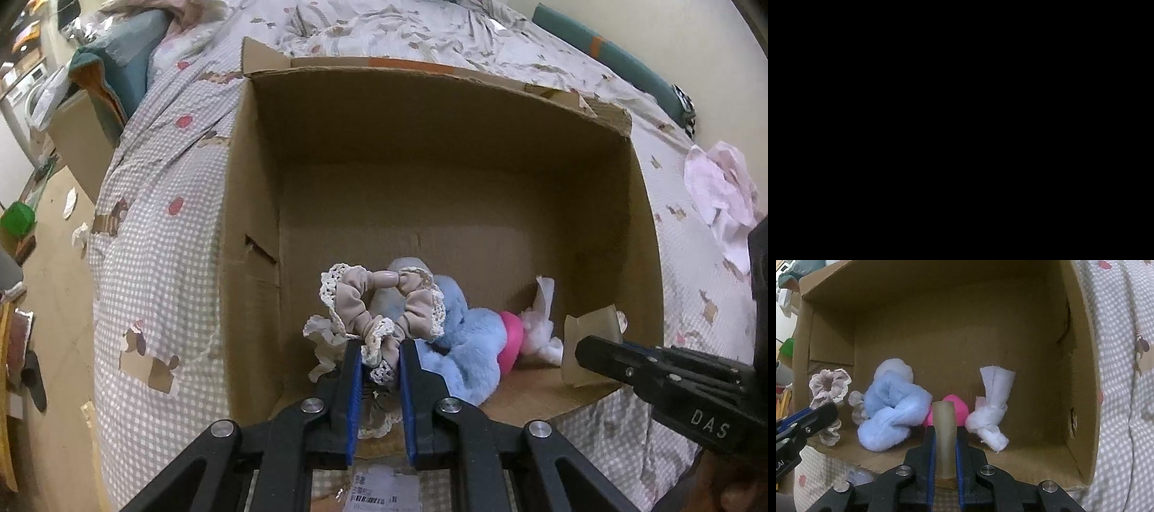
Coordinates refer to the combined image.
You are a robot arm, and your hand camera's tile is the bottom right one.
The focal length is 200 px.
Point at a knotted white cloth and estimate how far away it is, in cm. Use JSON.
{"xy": [991, 414], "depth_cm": 17.2}
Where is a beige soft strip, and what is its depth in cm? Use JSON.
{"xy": [943, 429], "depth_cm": 11.7}
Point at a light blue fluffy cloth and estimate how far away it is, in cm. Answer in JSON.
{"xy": [892, 414], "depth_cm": 16.8}
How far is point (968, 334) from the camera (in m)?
0.208
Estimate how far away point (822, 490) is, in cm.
24.2
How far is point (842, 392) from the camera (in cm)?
16.3
